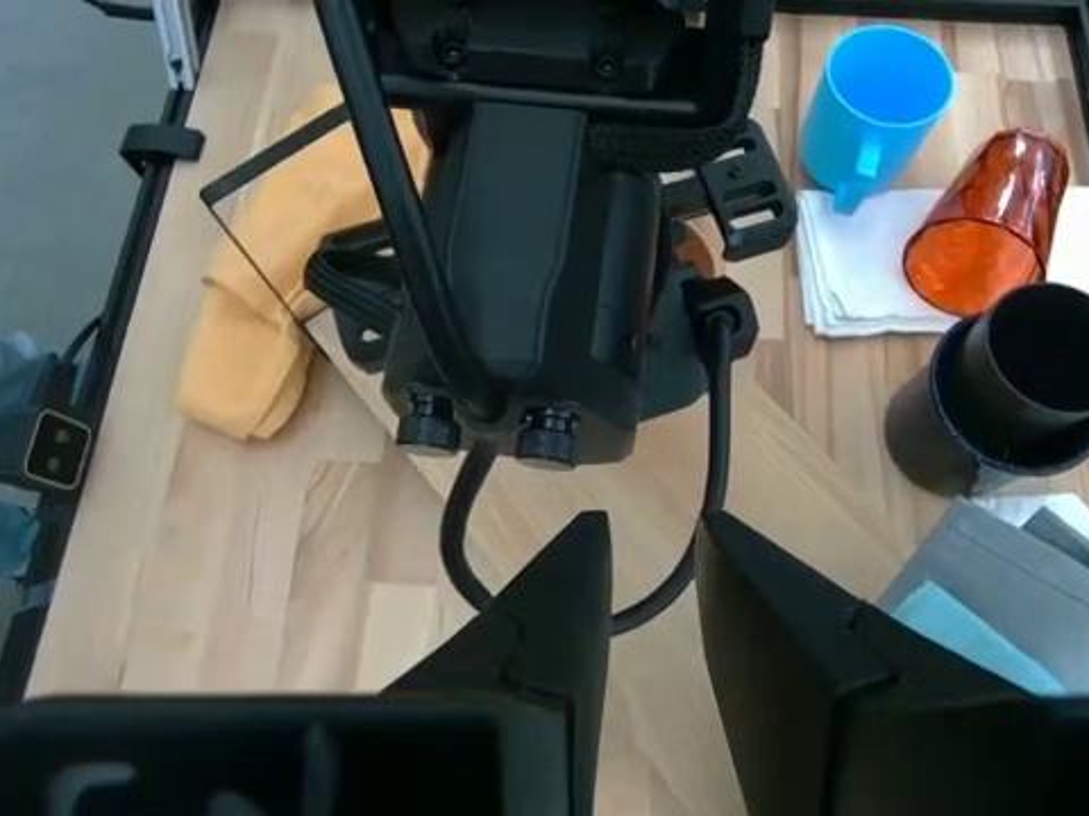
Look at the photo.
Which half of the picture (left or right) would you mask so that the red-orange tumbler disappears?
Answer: Right
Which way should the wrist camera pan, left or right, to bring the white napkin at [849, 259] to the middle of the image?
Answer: Right
